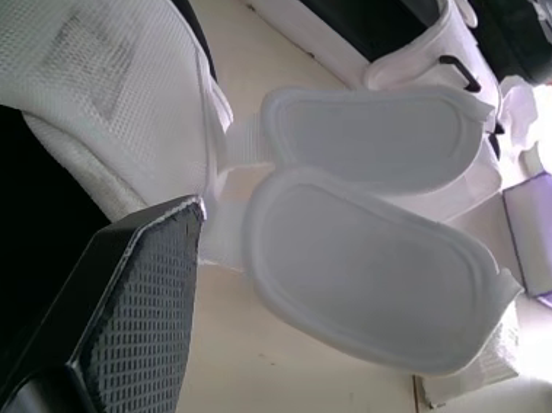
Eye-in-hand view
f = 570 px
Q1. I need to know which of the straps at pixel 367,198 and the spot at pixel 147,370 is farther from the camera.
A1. straps at pixel 367,198

